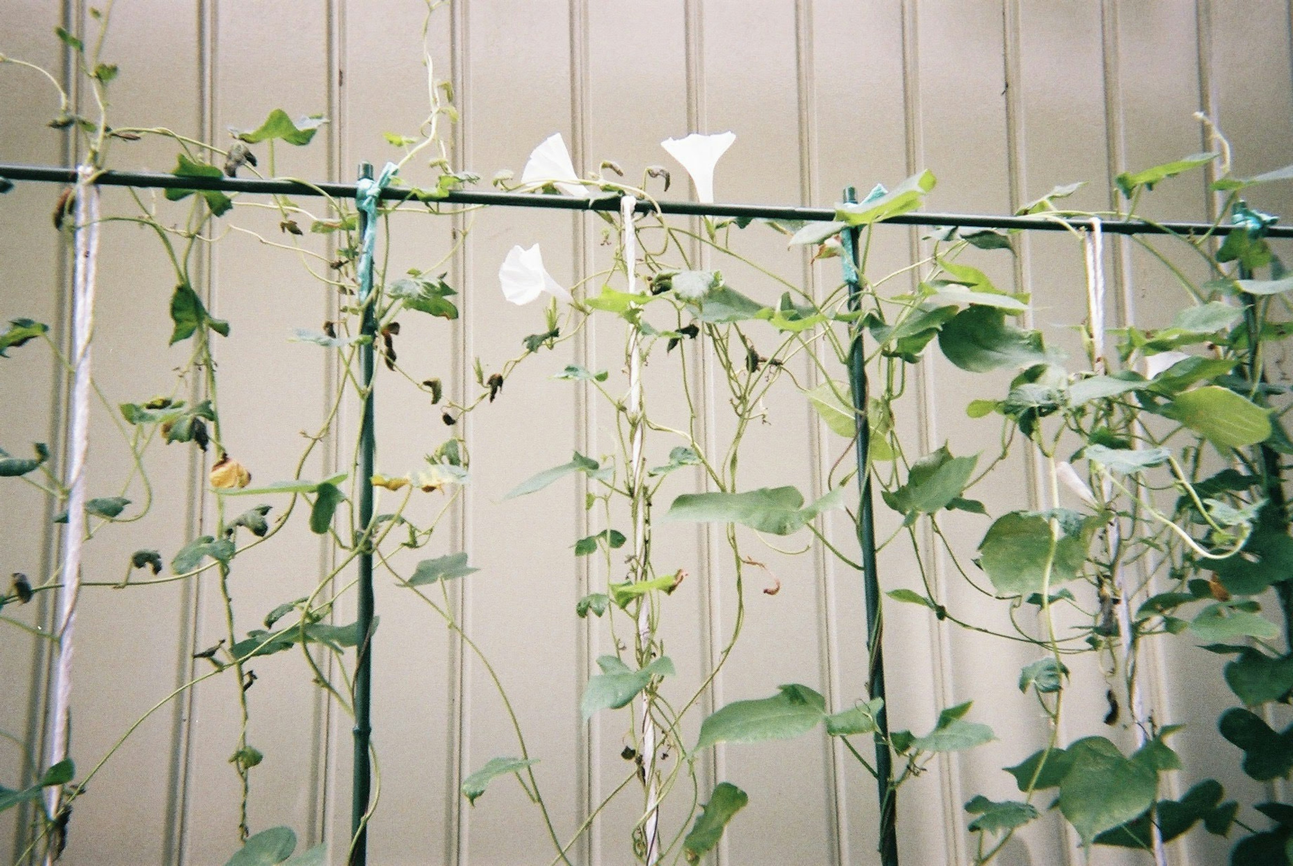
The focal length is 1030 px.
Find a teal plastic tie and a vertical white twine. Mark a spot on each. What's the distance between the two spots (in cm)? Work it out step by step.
Teal plastic tie: pixel (370, 224), depth ≈ 76.9 cm
Vertical white twine: pixel (76, 471), depth ≈ 74.8 cm
Difference in the image plane ≈ 27.8 cm
Depth difference = 76.9 - 74.8 = 2.1 cm
Total distance = sqrt(difference in the image plane^2 + depth difference^2) = sqrt(27.8^2 + 2.1^2) = 27.9 cm
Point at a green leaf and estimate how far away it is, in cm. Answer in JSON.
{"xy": [754, 508], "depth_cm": 71.7}
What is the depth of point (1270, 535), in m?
0.806
